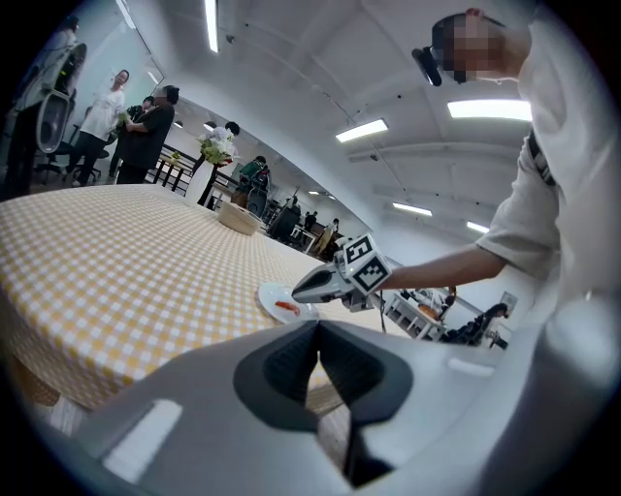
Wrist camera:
Between the spot at [349, 168] and the spot at [310, 297], the nearer to the camera turns out to be the spot at [310, 297].
Between the spot at [342, 143] and the plate seen at [270, 294], the nearer to the camera turns out to be the plate seen at [270, 294].
Between the shrimp seen at [287, 306] and the spot at [403, 146], the nearer to the camera turns out to be the shrimp seen at [287, 306].
Between the spot at [301, 147] and the spot at [365, 200], the nearer to the camera turns out to be the spot at [301, 147].
